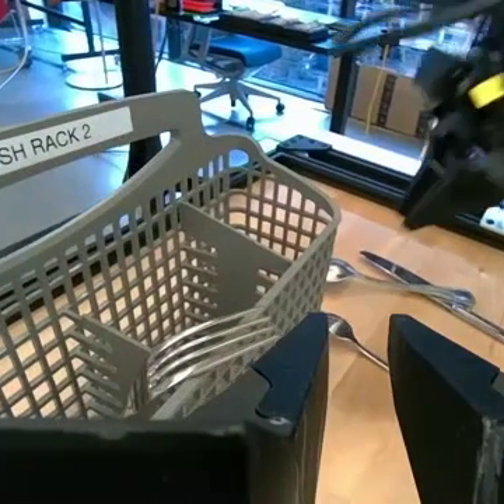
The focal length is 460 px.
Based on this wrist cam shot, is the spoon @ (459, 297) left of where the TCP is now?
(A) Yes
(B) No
(B) No
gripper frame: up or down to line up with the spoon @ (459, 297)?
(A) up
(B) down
(B) down
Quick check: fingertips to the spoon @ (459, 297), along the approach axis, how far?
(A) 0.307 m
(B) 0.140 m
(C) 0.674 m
(A) 0.307 m
